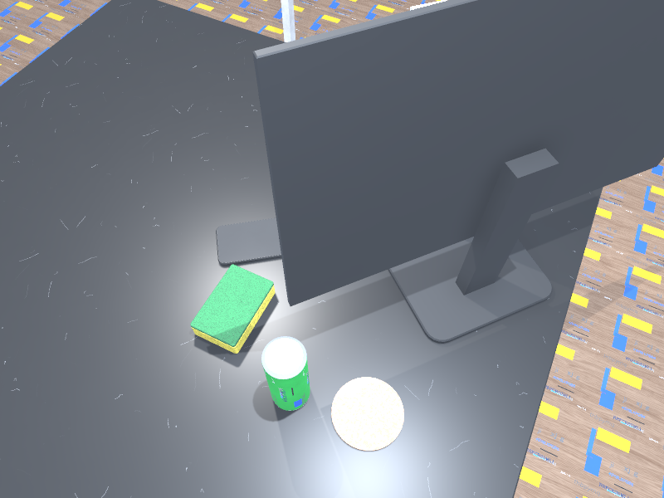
Operator: What's the z-distance of the sponge at (233, 308) from the camera? Round it.
Robot: 75 centimetres
Operator: The can at (286, 372) to point (381, 407), how far? Round it.
Robot: 18 centimetres
Operator: hey which is further back, point (231, 217) or the coaster at (367, 413)
Robot: point (231, 217)
Operator: distance camera the monitor at (454, 144)
Round it.
Robot: 51 centimetres
Operator: How far from the camera would you say the can at (286, 372) is? Round it.
Robot: 60 centimetres
